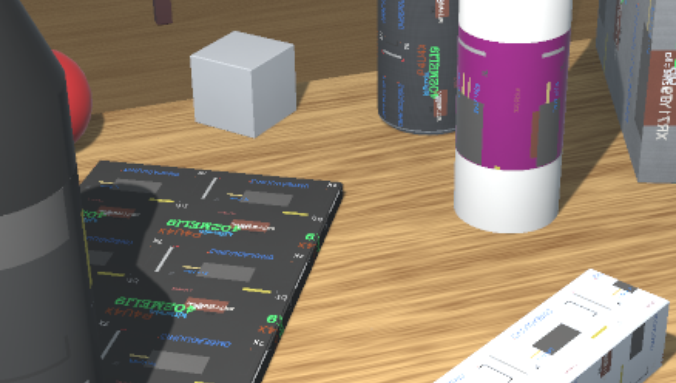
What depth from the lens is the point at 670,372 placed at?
0.621 metres

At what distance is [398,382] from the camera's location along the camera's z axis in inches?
24.31

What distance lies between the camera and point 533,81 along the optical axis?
2.262ft

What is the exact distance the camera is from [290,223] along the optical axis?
0.728 metres

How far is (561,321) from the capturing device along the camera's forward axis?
593mm

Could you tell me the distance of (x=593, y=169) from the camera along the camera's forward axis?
31.46 inches

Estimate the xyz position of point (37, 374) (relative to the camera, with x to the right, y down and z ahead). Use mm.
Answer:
(-115, 70, 497)

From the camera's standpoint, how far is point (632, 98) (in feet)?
2.635

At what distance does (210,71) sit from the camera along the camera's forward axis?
2.753 feet

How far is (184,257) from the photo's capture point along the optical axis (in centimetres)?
69.8
